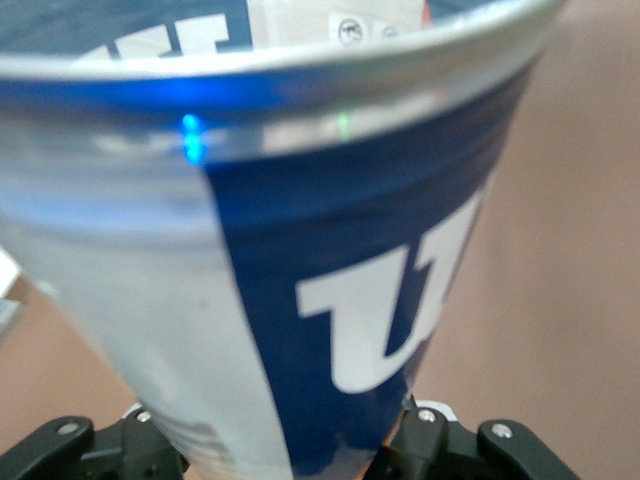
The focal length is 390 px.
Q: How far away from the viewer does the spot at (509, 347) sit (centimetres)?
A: Estimated at 23.9 cm.
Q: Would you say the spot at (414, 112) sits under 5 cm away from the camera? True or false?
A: false
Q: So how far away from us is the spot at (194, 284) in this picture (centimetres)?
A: Looks like 6.8 cm.
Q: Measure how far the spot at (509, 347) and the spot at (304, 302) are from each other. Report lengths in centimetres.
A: About 21.4 cm, straight-line.
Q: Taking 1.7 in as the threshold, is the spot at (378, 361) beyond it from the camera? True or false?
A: true
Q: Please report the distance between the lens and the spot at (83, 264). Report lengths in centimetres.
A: About 7.1 cm.
